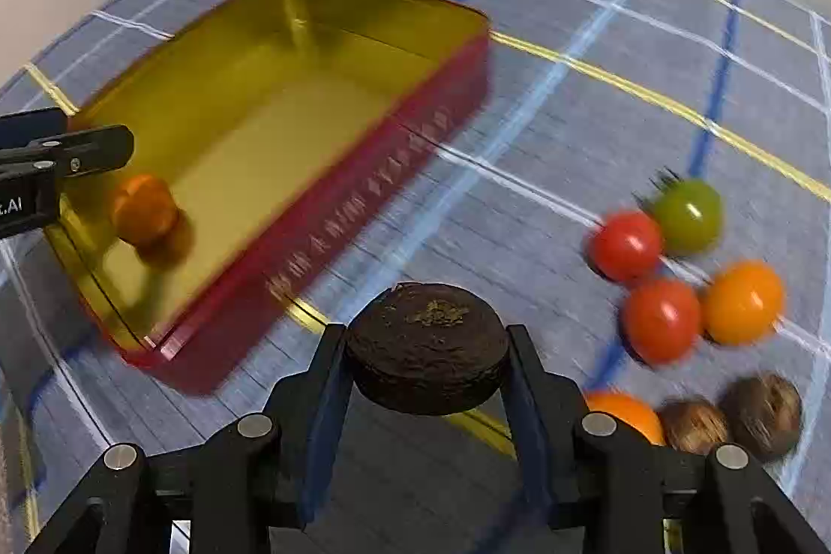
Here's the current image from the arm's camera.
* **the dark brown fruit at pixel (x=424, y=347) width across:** 3.9 centimetres
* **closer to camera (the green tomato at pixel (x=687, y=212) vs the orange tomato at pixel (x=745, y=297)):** the orange tomato
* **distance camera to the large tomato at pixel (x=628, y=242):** 17.1 centimetres
